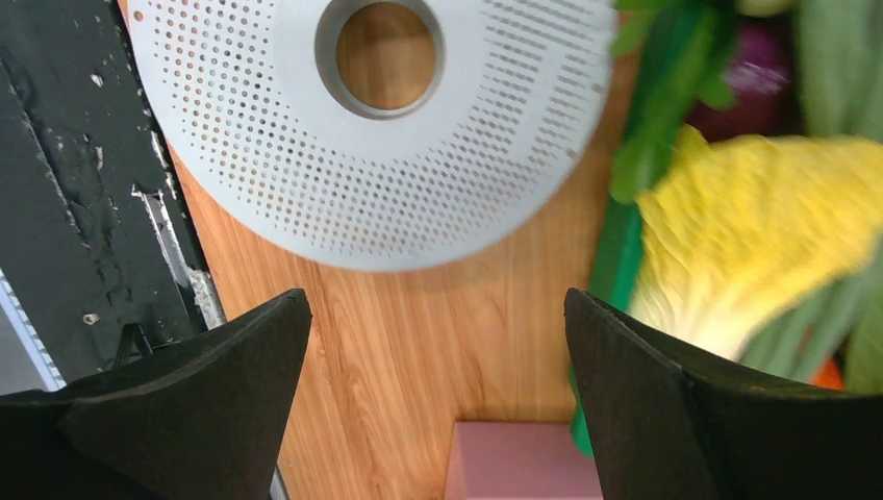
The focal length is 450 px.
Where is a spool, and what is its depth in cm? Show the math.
Pixel: (381, 190)
Edges: (166, 135), (589, 135)
Span in pixels = 589 - 166 = 423 px
Actual span ≈ 18.7 cm
Depth = focal length · actual span / span in pixels = 450 · 18.7 / 423 = 19.9 cm
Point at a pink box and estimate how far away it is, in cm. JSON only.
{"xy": [516, 460], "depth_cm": 30.8}
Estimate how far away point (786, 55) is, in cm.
19.9
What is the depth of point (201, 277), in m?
0.29
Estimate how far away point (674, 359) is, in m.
0.09
